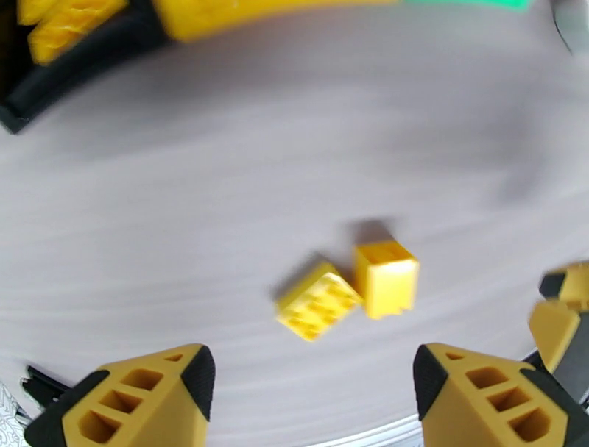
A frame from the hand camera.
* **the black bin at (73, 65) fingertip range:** 17.0 centimeters
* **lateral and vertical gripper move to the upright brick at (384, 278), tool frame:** 4.7 centimeters right, 3.1 centimeters down
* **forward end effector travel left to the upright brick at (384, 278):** 8.5 centimeters
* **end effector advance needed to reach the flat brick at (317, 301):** 8.7 centimeters
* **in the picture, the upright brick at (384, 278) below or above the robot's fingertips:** above
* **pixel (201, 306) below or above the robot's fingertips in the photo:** above
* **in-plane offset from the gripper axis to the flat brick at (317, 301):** 0.7 centimeters right, 4.9 centimeters down
